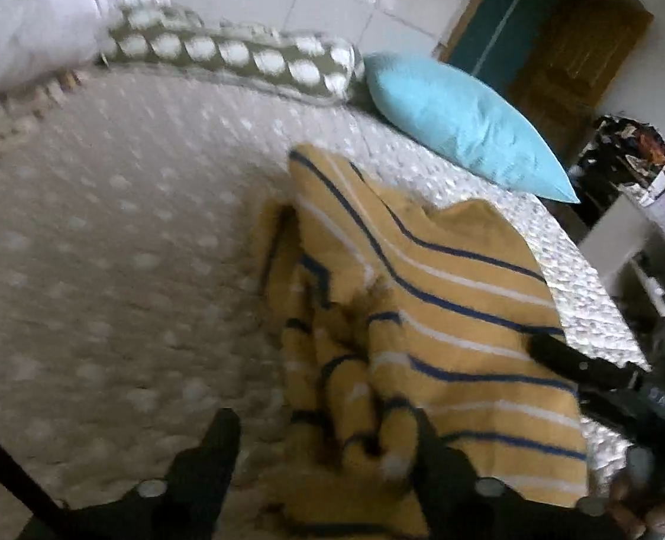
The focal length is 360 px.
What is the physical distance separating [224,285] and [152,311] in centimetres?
4.9

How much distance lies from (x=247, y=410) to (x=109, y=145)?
282mm

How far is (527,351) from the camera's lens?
0.649 feet

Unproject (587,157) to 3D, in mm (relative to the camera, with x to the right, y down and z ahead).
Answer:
(1656, -802, 1884)

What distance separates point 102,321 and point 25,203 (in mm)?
136

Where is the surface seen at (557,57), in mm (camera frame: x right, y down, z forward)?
(1870, -1882, 2263)

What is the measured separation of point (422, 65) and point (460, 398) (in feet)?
1.814

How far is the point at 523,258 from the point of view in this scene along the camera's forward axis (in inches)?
9.95

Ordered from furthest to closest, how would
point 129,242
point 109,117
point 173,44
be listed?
point 173,44
point 109,117
point 129,242

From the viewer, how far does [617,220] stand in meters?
1.410

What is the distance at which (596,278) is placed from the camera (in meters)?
0.534

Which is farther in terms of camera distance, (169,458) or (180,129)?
(180,129)

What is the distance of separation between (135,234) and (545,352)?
0.906 feet

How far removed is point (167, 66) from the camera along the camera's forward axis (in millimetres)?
447

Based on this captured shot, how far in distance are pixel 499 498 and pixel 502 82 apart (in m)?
3.674

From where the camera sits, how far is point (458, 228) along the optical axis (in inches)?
10.52

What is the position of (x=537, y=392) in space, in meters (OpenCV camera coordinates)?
(0.120, 0.066, 0.178)

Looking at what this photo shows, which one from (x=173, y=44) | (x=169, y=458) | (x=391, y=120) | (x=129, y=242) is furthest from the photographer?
(x=391, y=120)

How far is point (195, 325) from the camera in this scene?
18.9cm

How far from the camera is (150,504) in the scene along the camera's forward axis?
60 mm

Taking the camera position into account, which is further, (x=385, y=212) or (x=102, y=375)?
(x=385, y=212)

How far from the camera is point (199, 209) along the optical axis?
0.263 m

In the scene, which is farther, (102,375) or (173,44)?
(173,44)
